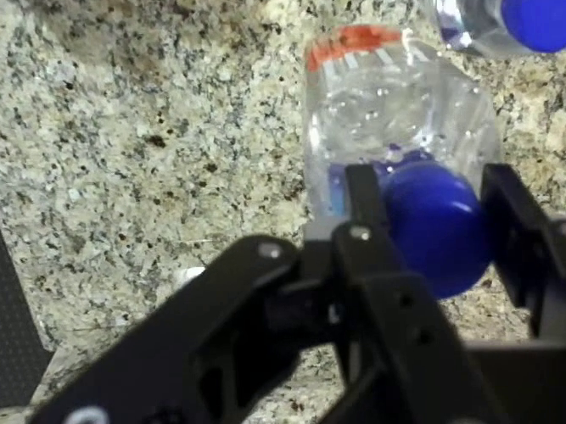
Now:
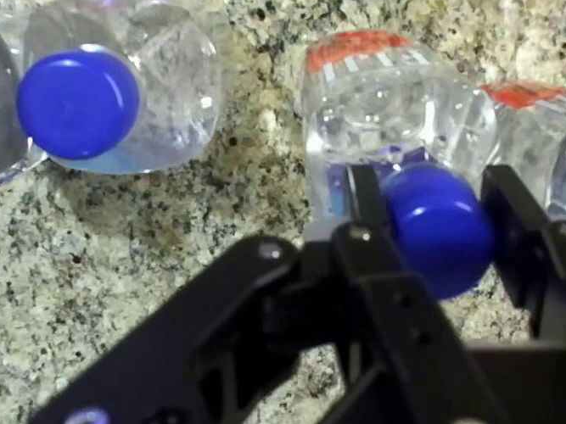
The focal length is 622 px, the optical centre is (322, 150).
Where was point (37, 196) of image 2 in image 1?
[27, 30]
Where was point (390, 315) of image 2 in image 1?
on the gripper
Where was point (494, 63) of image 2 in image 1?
out of view
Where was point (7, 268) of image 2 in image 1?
[12, 95]
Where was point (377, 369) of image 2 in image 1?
on the gripper
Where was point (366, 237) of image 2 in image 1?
on the gripper
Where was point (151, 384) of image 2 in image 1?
on the gripper
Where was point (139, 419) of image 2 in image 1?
on the gripper
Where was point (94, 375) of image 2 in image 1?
on the gripper
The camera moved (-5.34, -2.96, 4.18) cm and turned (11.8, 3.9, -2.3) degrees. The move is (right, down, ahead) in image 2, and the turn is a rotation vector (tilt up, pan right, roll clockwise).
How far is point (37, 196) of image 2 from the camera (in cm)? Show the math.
Match in image 1: (27, 30)
Lens distortion: small
Corrected for the turn = (27, 30) rotated by (-11.8, -3.9, 2.3) degrees = (-17, 145)
Shift in x = -17 - 37 = -54 px
Pixels from centre = -17 - 322 = -339 px
Depth = (focal length · move right - pixels from centre · move ahead) / shift = (622 · (-5.34) - (-339) · 4.18) / (-54) = (-3321.48 - (-1417.02)) / (-54) = -1904.46 / (-54) = 35.3 cm
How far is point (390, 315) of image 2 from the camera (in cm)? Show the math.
Match in image 1: it moves with the camera, so can't triangulate
Estimated depth ≈ 9.5 cm
